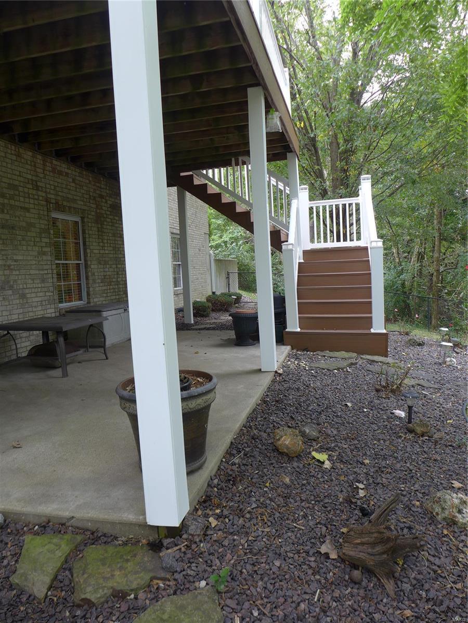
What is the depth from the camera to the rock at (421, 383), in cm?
442.1
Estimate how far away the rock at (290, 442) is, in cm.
274.9
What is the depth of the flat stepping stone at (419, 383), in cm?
442.1
